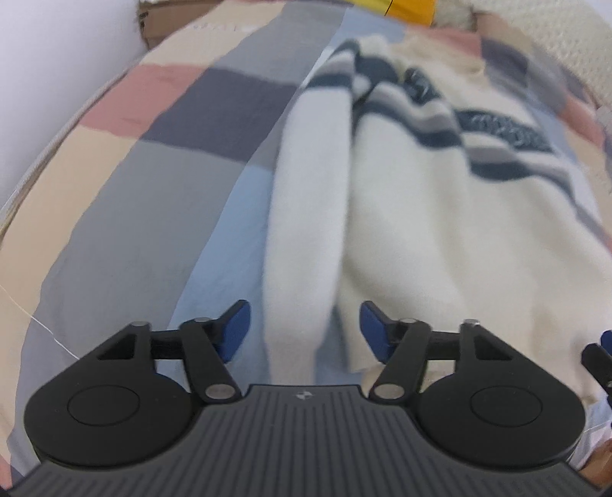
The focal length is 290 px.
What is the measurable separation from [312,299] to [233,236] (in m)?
0.10

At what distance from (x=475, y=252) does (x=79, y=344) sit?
413 millimetres

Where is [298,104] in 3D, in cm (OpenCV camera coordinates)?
(-0.9, -16.0, 31.0)

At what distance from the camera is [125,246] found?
249 millimetres

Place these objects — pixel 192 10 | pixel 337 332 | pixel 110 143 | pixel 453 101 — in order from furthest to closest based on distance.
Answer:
1. pixel 192 10
2. pixel 453 101
3. pixel 110 143
4. pixel 337 332

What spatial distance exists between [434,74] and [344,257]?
431 mm

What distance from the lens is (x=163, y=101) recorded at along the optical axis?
0.36 meters

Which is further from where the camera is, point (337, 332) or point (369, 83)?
point (369, 83)

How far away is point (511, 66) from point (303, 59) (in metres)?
0.66

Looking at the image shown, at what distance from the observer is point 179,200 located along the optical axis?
280 mm

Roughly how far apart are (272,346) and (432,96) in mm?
397

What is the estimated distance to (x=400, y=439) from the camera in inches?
1.74

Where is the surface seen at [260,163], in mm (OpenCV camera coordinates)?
(-52, -88, 313)

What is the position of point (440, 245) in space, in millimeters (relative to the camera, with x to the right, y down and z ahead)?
(133, 5, 261)

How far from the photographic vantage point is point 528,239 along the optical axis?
27.8 centimetres

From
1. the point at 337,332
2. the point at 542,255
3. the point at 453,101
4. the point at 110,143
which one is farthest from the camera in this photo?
the point at 453,101

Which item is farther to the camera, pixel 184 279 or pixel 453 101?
pixel 453 101

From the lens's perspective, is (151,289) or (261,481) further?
(151,289)

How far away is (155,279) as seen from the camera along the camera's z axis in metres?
0.24

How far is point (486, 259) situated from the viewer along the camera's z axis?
0.27 meters

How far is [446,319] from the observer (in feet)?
0.67

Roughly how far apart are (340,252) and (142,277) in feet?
0.60

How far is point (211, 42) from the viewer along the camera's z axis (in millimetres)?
460
